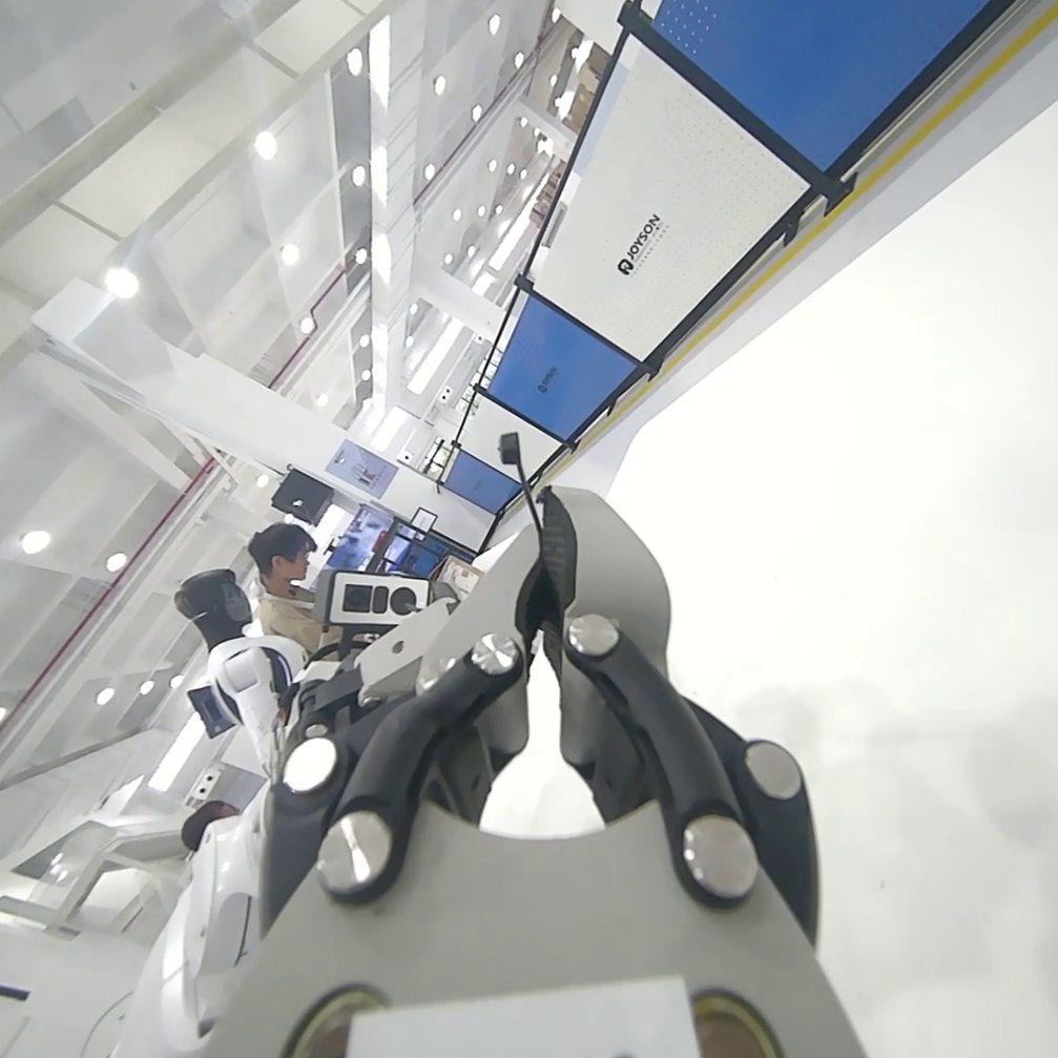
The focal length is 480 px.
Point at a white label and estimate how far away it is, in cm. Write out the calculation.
Pixel: (618, 1045)
Endpoints: (348, 1043), (696, 1043)
Apparent size = 696 - 348 = 348 px
Physical size ~ 3.3 cm
Depth = focal length * physical size / apparent size = 480 * 3.3 / 348 = 4.6 cm
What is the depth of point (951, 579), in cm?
20.2
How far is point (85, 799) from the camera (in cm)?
522.5
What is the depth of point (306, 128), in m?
4.395
